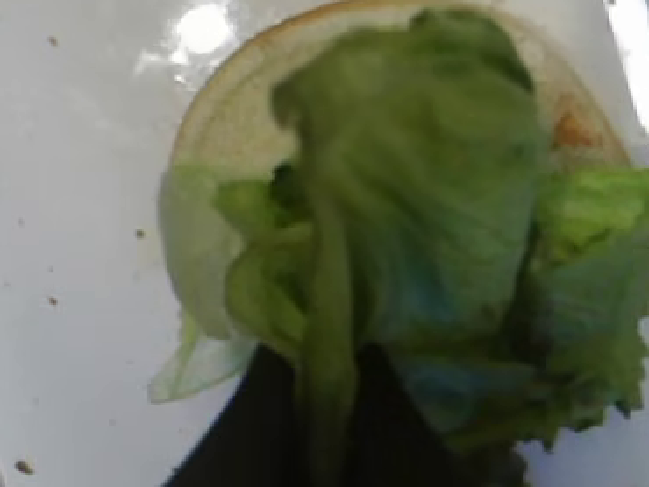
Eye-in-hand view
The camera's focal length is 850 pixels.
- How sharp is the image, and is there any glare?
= The image is soft and somewhat blurry, with bright glare reflecting off the white surface near the top.
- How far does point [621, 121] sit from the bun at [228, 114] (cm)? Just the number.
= 7.8
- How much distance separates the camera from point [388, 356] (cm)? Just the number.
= 11.8
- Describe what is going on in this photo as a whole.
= Green lettuce leaves are bunched over a round, pale piece of bread with a browned edge. The bread lies on a shiny white surface dotted with a few small crumbs. A dark gripper reaches in from the bottom edge, at the lettuce.
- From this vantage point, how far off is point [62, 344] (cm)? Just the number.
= 19.9
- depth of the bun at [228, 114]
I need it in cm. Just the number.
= 17.1
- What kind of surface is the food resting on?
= A glossy white surface
